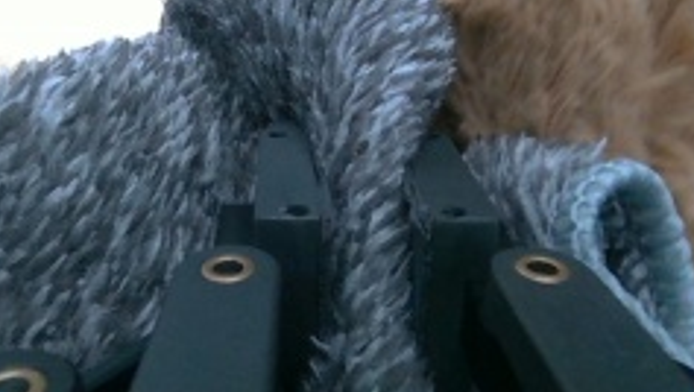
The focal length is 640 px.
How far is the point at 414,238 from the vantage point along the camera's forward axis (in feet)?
0.299

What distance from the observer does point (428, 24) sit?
4.10 inches

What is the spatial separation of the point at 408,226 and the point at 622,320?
0.033 m

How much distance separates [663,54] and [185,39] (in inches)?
4.12

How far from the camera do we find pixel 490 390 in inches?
3.09

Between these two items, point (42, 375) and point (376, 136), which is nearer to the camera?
point (42, 375)

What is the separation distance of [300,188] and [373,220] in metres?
0.012

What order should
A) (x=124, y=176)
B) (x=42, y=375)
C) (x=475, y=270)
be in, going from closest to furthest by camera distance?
(x=42, y=375) → (x=475, y=270) → (x=124, y=176)

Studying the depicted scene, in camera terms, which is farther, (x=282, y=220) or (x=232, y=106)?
(x=232, y=106)

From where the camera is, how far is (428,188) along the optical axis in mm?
91

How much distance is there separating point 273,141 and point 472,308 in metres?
0.043

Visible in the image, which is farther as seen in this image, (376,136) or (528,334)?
(376,136)

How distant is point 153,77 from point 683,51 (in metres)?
0.114

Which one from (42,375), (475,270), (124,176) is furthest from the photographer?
(124,176)

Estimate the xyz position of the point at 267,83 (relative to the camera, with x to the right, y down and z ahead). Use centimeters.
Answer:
(-1.5, -2.1, 12.0)

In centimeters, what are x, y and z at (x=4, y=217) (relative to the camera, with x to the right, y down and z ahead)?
(-5.5, 0.4, 9.9)

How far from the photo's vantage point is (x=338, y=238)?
0.094 metres

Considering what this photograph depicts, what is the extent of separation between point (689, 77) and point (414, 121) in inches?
3.10

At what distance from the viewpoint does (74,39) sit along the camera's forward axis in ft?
0.946

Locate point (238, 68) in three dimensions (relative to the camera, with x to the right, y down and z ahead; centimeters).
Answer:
(-2.2, -2.6, 12.6)

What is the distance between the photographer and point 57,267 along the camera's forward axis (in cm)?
10.4

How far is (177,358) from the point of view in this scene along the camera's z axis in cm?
6.1

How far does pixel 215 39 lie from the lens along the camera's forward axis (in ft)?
0.423
